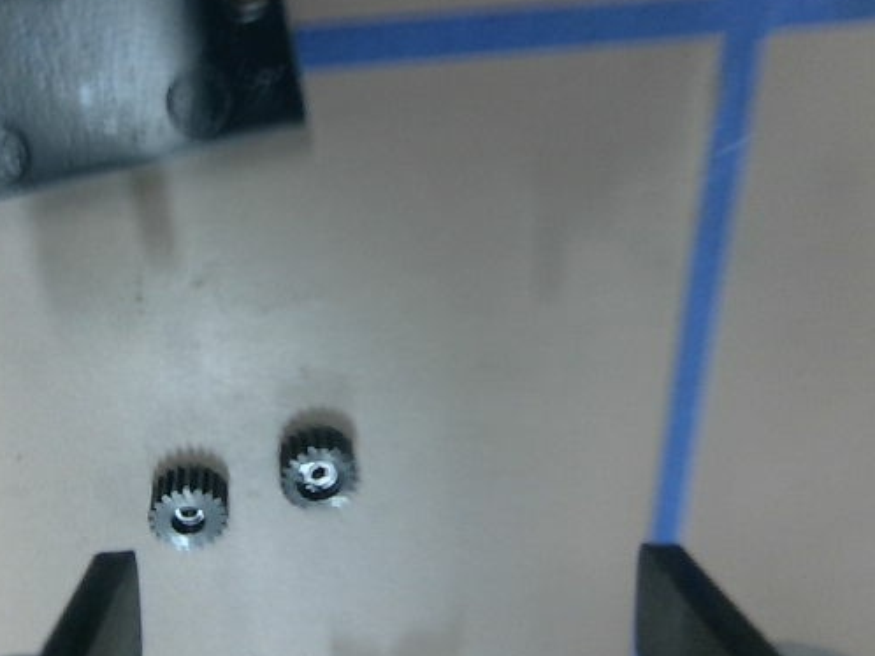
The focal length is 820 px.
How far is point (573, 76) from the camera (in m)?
0.194
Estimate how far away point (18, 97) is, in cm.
17.2
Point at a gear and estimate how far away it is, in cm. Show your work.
Position in the image: (192, 493)
Endpoints: (150, 507), (227, 507)
Size in the image = 227 - 150 = 77 px
Actual size: about 2.1 cm
Depth = focal length * actual size / size in the image = 820 * 2.1 / 77 = 22.4 cm
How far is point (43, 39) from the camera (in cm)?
16.8
